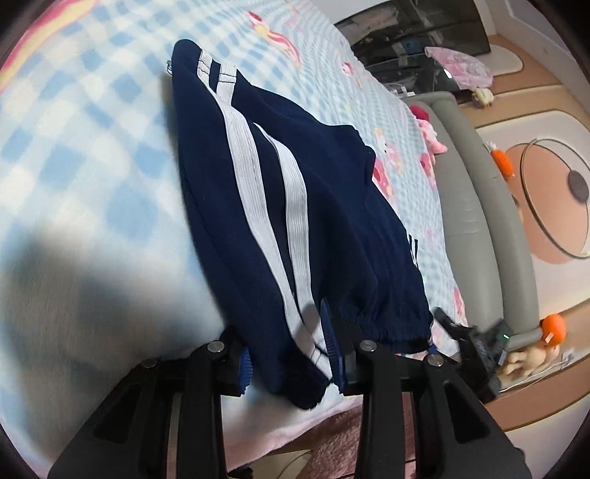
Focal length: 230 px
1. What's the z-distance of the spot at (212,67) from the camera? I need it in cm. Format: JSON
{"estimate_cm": 9.9}
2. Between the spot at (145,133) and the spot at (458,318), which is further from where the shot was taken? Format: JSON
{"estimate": "spot at (458,318)"}
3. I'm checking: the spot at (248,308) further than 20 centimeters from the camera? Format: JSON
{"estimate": false}
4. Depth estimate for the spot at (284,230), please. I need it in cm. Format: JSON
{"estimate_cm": 10.3}
